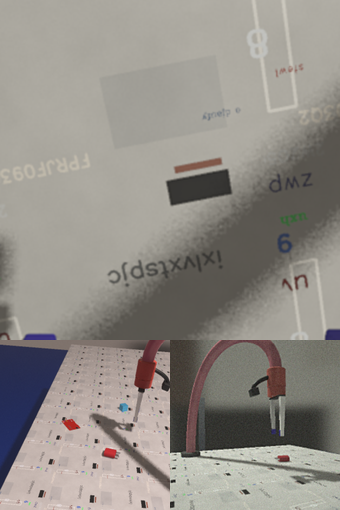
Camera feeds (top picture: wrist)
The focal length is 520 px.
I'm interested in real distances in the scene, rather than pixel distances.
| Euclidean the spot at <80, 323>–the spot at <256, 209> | 10.6 centimeters |
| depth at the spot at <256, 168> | 25.0 centimeters |
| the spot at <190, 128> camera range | 24.4 centimeters |
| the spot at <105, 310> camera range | 26.3 centimeters |
